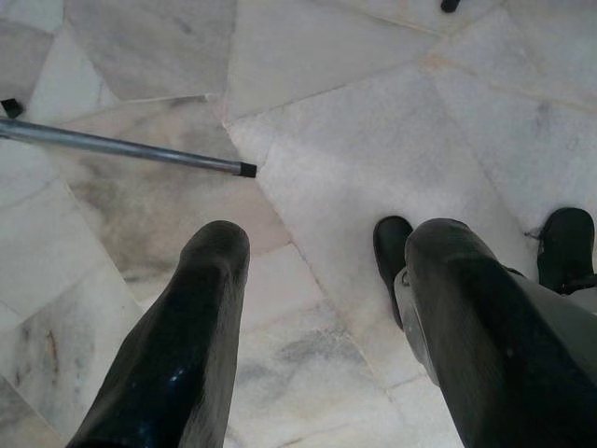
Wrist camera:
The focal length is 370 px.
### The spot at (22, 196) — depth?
Approximately 65.4 cm.

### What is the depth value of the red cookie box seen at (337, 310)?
I can't spot any red cookie box.

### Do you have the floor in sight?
yes

